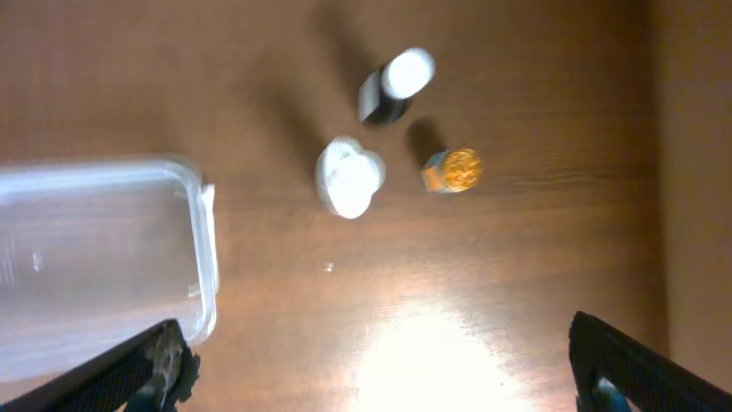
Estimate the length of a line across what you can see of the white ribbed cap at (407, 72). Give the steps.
Real span ≈ 3.0 cm
Edges: (396, 58), (420, 89)
Apparent span = sqrt((420 - 396)^2 + (89 - 58)^2) = 39 px
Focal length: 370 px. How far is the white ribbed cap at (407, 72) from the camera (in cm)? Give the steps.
Depth = focal length * real span / apparent span = 370 * 3.0 / 39 = 28.5 cm
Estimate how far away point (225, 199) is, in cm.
36.2
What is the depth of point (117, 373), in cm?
6.7
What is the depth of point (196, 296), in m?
0.357
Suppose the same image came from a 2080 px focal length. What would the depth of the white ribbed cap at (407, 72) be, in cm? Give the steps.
Depth = focal length * real span / apparent span = 2080 * 3.0 / 39 = 160.0 cm
